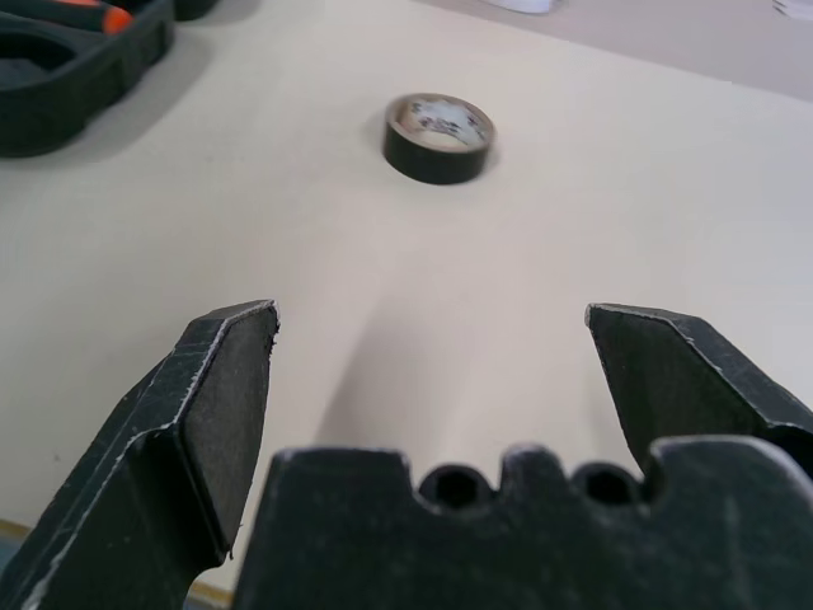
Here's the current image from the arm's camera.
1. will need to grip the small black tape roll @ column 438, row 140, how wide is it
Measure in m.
0.047m
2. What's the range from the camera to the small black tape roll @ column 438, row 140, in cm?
22.9cm
